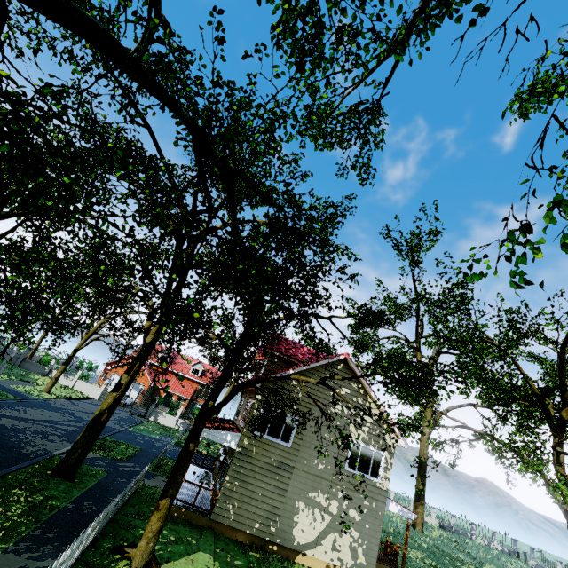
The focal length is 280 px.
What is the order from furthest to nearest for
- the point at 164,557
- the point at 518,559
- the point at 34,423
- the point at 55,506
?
the point at 518,559 > the point at 34,423 > the point at 55,506 > the point at 164,557

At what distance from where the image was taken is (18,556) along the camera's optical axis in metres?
7.19

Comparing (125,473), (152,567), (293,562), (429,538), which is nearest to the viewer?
(152,567)

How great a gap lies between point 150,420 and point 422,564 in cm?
2964

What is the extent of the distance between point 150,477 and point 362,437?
12.0 metres

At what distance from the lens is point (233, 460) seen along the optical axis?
44.1 feet

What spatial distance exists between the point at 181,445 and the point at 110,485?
14.7 m

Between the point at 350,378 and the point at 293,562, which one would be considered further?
the point at 293,562

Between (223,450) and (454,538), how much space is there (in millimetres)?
31917

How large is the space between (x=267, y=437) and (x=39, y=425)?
14.6m

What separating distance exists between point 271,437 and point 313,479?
9.39ft

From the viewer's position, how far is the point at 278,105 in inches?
380

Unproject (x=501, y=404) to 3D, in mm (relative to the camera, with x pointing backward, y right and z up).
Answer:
(-25594, 19635, -10837)

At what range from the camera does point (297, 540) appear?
42.2 ft

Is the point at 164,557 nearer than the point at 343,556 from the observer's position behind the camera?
Yes

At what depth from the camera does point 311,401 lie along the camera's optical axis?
1514 cm

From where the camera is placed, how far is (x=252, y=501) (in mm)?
13023

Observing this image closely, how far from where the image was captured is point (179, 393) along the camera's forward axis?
45.8m

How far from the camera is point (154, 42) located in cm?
664

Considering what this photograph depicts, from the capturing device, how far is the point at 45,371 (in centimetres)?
3353

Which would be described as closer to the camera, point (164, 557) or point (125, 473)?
point (164, 557)

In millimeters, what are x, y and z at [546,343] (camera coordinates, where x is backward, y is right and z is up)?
(-27703, 25582, -5844)

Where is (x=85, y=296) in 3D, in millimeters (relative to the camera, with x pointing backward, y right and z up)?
(-18953, -13238, -859)
